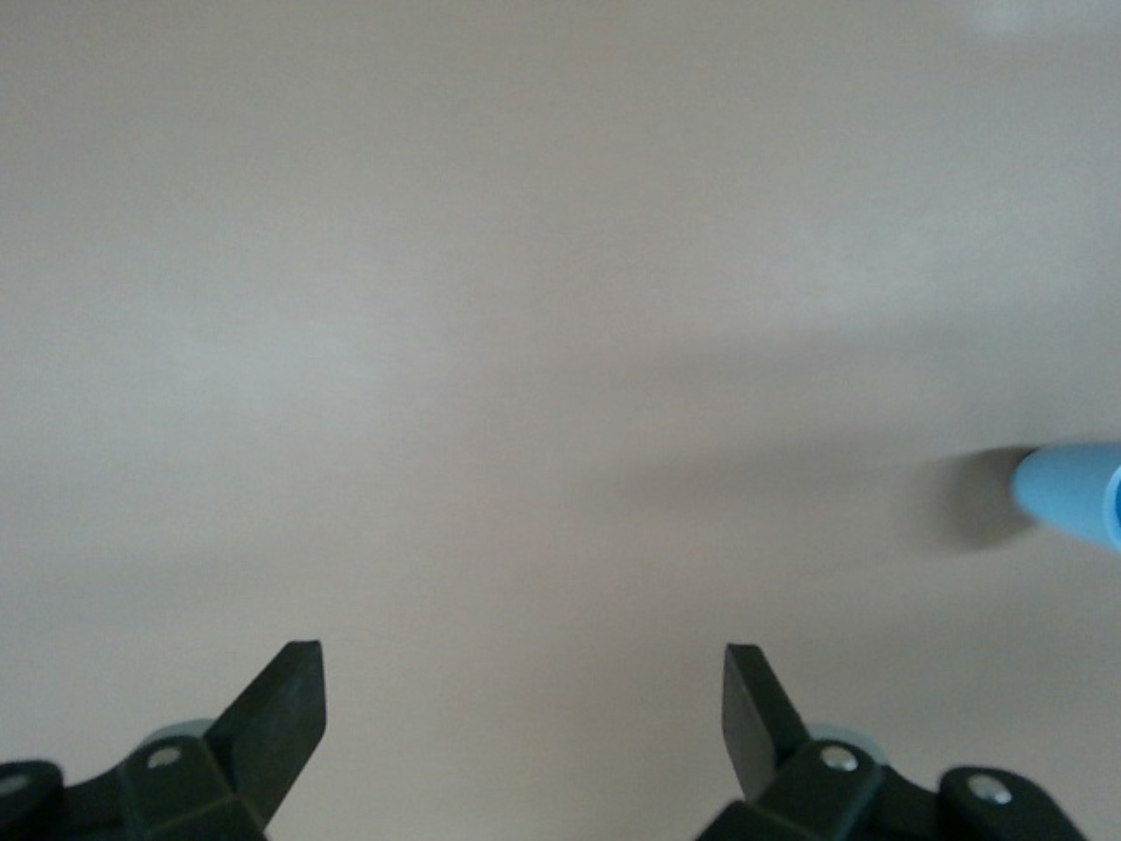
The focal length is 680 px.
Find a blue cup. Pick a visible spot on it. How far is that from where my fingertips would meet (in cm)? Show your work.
Where the fingertips would meet: at (523, 684), depth: about 16.4 cm
Blue cup: at (1064, 486), depth: about 47.1 cm
Forward = object depth - fingertip depth = 47.1 - 16.4 = 30.7 cm
Right of the fingertips: about 35.9 cm
Down from the fingertips: about -2.2 cm
Distance = sqrt(forward^2 + right^2 + down^2) = sqrt(30.7^2 + 35.9^2 + (-2.2)^2) = 47.3 cm
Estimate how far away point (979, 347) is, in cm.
51.0
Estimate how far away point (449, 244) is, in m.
0.484
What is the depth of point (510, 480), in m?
0.503
